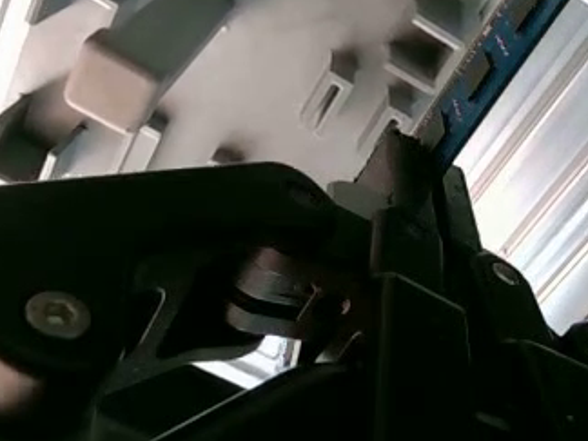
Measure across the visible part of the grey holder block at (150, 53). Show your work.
Physical span ≈ 2.9 cm
Endpoints: (116, 26), (178, 75)
Span in pixels = sqrt((178 - 116)^2 + (75 - 26)^2) = 79 px
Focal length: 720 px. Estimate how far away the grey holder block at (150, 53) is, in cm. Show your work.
Distance from the camera = focal length * physical span / span in pixels = 720 * 2.9 / 79 = 26.4 cm
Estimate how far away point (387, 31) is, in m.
0.38
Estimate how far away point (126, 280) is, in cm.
8.5
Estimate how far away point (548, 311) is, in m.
0.47
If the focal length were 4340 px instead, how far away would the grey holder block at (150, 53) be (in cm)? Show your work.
Distance from the camera = focal length * physical span / span in pixels = 4340 * 2.9 / 79 = 159.3 cm
